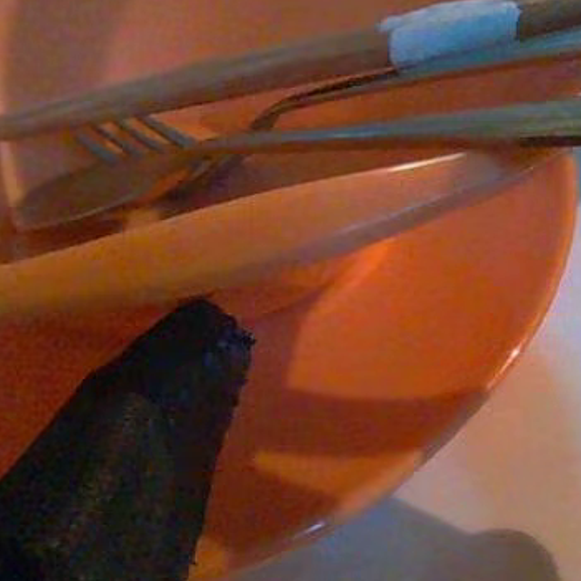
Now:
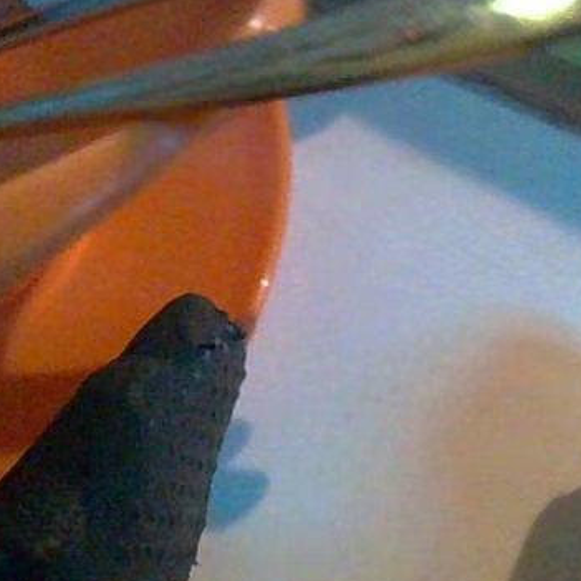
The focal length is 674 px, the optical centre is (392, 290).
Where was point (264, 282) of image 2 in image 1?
[514, 352]
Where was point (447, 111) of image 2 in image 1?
out of view
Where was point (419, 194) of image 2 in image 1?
out of view
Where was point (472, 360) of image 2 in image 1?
out of view
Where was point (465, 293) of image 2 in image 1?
out of view
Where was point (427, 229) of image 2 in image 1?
out of view
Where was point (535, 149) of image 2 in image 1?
out of view
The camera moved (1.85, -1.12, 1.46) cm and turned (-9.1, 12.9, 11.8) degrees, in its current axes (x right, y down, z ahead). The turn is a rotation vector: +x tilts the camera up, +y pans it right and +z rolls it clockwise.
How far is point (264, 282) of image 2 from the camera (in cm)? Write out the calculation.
Match in image 1: (514, 352)
Lens distortion: small
Without the rotation = (514, 352) rotated by (9.1, -12.9, -11.8) degrees = (361, 235)
Parallax in x = 361 − 264 = 97 px
Pixels from centre = 361 − 392 = -31 px
Depth = (focal length × move right − pixels from centre × move ahead) ÷ parallax = (674 × 1.85 − (-31) × 1.46) ÷ 97 = (1246.9 − (-45.26)) ÷ 97 = 1292.16 ÷ 97 = 13.3 cm
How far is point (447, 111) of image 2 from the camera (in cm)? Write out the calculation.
Match in image 1: out of view, so can't triangulate
Depth by eye ≈ 17.5 cm
